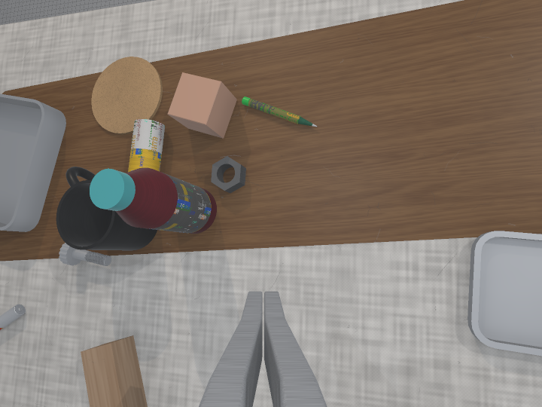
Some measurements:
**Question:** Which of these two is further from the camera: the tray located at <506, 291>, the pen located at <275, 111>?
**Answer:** The pen is further away.

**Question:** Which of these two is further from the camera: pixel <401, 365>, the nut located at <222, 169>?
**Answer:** The nut located at <222, 169> is further away.

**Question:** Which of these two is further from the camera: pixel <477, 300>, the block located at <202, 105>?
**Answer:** The block located at <202, 105> is further away.

